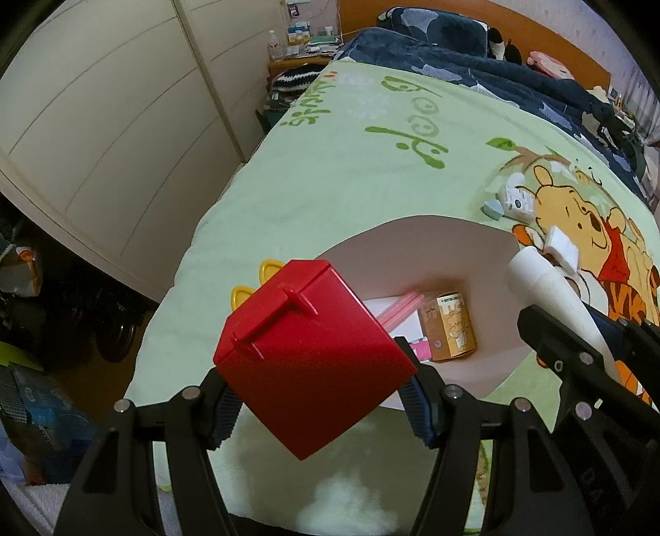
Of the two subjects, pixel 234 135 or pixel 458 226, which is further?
pixel 234 135

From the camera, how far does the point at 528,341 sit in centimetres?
9.0

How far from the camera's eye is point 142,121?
61.0 centimetres

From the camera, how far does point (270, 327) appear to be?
7.3cm

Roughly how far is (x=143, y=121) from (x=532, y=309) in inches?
42.45

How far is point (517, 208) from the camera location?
0.365 metres

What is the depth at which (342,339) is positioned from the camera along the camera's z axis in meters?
0.073

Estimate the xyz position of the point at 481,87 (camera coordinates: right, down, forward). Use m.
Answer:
(0.596, -0.716, 0.618)

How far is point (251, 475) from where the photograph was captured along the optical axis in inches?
10.30

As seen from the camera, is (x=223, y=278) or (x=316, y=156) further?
(x=316, y=156)

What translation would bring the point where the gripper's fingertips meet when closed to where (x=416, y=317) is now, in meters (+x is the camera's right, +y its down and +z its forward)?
(0.130, 0.023, 0.208)

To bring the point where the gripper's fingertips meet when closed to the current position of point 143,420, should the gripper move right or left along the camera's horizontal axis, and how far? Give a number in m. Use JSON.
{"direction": "left", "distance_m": 0.060}

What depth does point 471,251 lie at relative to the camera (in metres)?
0.232

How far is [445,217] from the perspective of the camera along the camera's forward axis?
197mm

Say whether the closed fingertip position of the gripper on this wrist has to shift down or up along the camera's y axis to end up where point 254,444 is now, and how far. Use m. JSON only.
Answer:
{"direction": "down", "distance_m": 0.194}

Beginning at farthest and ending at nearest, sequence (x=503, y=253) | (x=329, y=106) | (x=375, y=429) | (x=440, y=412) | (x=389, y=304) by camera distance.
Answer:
(x=329, y=106), (x=389, y=304), (x=375, y=429), (x=503, y=253), (x=440, y=412)

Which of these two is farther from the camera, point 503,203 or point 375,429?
point 503,203

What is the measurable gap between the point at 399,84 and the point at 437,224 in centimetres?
70.5

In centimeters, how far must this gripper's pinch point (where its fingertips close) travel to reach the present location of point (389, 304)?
22.9

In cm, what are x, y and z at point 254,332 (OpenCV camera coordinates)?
(-2.0, 1.6, 7.1)

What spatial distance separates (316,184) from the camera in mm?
445

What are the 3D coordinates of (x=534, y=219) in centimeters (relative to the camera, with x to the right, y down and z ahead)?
(43.4, -11.6, 37.9)

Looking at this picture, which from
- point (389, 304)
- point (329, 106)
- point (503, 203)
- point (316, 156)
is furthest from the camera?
point (329, 106)

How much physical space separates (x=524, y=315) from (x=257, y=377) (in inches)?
4.67

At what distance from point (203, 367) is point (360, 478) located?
10.67 inches

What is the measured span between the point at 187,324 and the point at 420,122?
66.4 centimetres

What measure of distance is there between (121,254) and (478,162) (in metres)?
1.125
